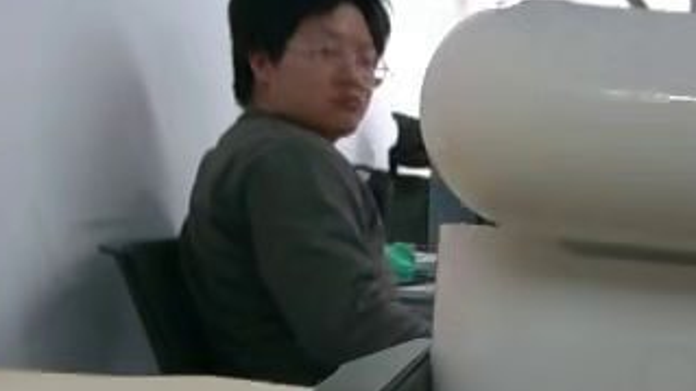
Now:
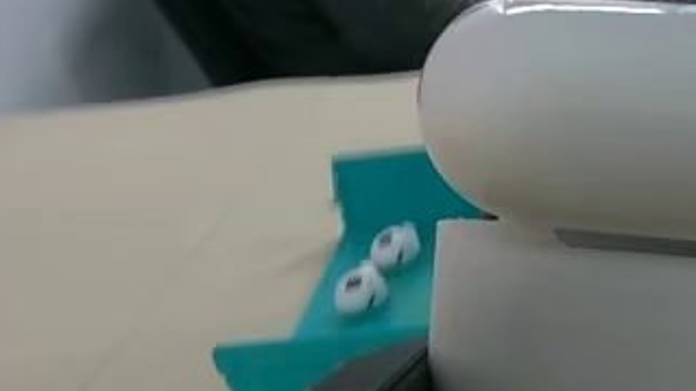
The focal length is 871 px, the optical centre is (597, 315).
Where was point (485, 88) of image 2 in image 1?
moved
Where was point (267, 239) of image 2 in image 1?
out of view
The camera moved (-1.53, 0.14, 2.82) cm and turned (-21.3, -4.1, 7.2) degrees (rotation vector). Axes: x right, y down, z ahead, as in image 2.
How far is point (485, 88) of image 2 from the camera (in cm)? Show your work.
Same point in image 1: it moved, so can't triangulate
Depth by eye ≈ 8.0 cm
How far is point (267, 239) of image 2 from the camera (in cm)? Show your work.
Same point in image 1: out of view, so can't triangulate
Depth by eye ≈ 39.5 cm
